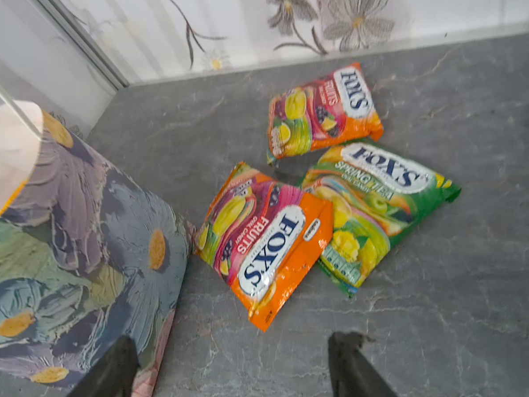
Input: If I crop a thin strip at a time from the right side, which of the orange packet at column 266, row 231 or the glossy green-yellow snack packet at column 384, row 192 stays in the picture longer?
Output: the orange packet
Input: If the image were flipped horizontally, which would be further left, the orange packet at column 266, row 231 or the glossy green-yellow snack packet at column 384, row 192?
Output: the glossy green-yellow snack packet
